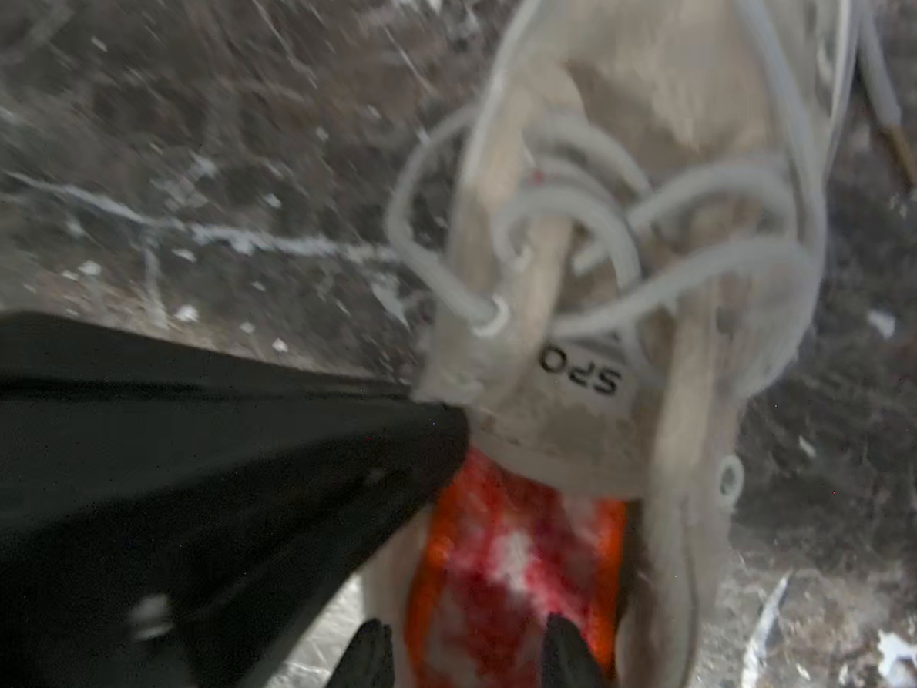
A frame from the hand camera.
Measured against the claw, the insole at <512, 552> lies right.
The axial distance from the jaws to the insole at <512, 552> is 36 mm.
